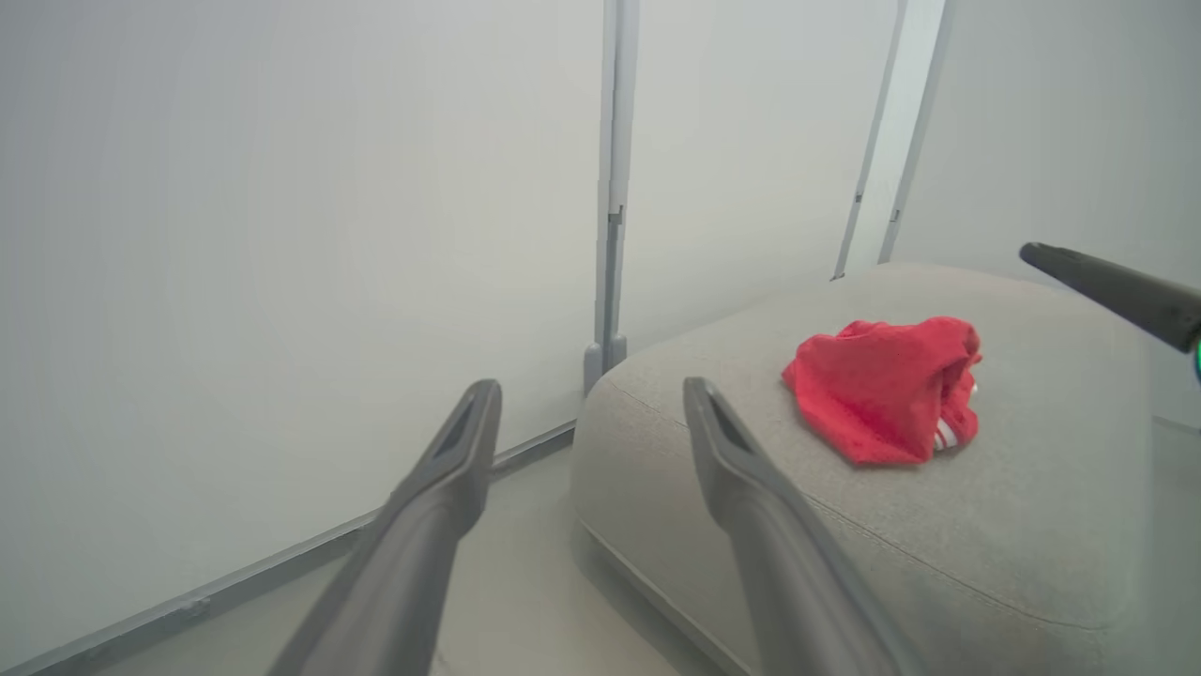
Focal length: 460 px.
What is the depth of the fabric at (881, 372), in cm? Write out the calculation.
True size ≈ 12.2 cm
Edge pixels: (879, 322), (885, 463)
Size in the image = √((885 − 879)² + (463 − 322)²) = 141 px
Distance = focal length × true size ÷ size in the image = 460 × 12.2 ÷ 141 = 39.8 cm
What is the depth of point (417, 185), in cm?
58.7
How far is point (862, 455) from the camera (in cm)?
39.1
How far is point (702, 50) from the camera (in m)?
0.831
